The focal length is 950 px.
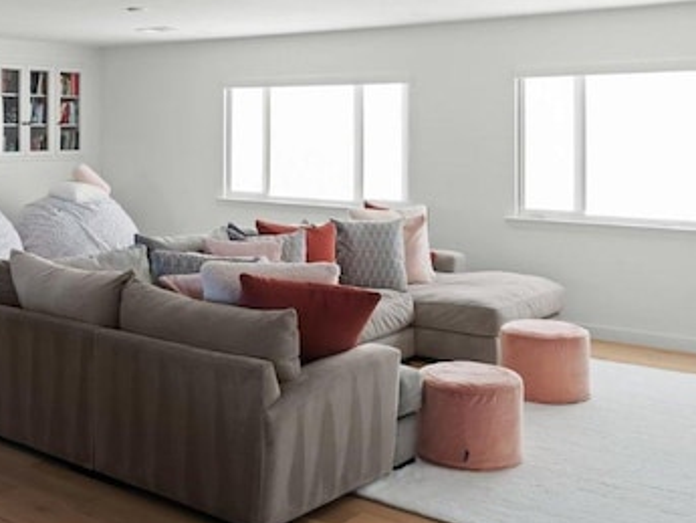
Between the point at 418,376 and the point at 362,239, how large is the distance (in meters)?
2.07

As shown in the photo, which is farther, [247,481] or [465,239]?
[465,239]

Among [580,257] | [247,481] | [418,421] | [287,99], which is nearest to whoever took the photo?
[247,481]

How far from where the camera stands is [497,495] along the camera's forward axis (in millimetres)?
3905

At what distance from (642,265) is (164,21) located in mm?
3963

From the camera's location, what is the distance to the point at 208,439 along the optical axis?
137 inches

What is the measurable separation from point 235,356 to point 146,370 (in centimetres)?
43

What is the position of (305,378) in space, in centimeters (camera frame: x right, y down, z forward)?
(-16, 43, 353)

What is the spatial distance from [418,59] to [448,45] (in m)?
0.28

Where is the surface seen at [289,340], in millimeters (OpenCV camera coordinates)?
(-216, 287, 3468)

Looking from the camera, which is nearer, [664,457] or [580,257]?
[664,457]

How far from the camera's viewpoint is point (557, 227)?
7074 millimetres

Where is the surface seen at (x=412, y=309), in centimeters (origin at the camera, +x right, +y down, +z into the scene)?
(40, 30, 594)

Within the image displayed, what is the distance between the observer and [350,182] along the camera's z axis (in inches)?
324

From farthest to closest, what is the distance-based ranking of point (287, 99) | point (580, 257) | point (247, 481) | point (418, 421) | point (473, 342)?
point (287, 99), point (580, 257), point (473, 342), point (418, 421), point (247, 481)

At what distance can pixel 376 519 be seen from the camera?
365 cm

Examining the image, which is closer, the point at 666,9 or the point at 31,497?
the point at 31,497

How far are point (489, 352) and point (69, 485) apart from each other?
2748mm

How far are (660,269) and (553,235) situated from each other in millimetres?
786

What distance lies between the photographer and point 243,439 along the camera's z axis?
3.38 metres

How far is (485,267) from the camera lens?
738 cm

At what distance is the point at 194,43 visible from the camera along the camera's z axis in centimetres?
888

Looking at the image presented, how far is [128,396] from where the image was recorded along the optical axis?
376 cm
